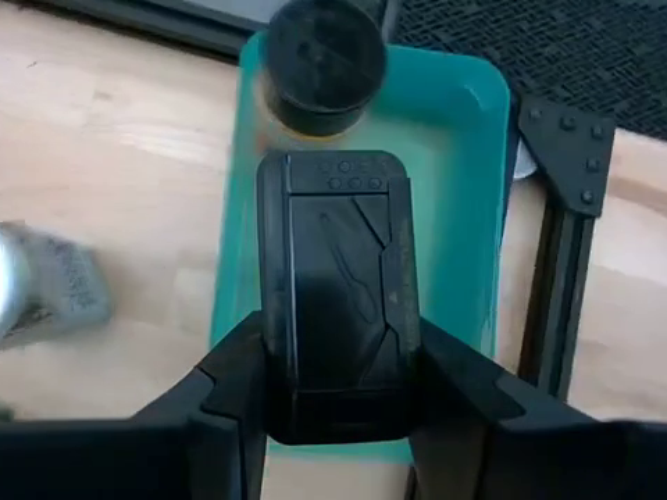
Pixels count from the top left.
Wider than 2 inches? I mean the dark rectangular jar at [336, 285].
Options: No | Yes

No

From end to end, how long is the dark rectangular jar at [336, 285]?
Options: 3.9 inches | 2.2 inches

2.2 inches

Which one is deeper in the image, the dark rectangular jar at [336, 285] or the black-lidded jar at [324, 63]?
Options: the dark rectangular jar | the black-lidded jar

the black-lidded jar

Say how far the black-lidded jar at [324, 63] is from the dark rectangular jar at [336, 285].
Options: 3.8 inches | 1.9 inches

3.8 inches

